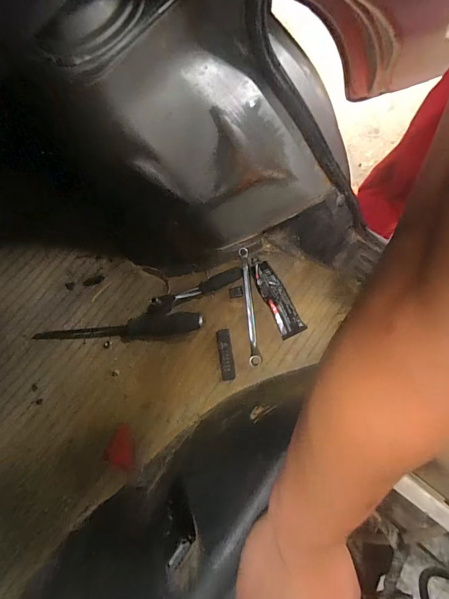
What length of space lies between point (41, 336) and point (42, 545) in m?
0.286

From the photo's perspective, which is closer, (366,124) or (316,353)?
(316,353)

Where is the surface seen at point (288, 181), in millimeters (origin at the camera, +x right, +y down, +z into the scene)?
(97, -180, 513)

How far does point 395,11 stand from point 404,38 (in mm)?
88

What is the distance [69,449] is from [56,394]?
8.5 centimetres

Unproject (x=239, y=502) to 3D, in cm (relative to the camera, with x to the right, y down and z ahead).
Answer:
(1.4, 18.8, 31.1)

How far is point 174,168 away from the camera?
17.65 inches

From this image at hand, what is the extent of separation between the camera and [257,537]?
27.8cm

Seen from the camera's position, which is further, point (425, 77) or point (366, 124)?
point (366, 124)

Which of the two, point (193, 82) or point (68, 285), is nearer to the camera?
point (193, 82)

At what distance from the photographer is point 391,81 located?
742 millimetres

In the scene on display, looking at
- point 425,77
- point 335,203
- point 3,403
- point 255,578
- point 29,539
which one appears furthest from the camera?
point 425,77

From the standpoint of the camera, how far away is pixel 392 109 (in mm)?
1552

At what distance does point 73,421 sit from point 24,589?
0.654ft

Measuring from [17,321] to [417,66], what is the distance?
924 millimetres

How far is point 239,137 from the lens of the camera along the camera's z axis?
45.1 cm

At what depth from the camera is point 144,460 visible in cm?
49.8

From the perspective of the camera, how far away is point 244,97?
1.443 ft

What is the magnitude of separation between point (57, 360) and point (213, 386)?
0.829 feet

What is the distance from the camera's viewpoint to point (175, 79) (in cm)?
40.1

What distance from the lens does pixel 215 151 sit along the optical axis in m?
0.447

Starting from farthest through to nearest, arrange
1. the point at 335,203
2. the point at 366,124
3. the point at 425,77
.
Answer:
the point at 366,124 → the point at 425,77 → the point at 335,203

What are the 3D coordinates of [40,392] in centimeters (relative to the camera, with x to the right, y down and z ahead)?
(-28.5, 14.5, 52.2)
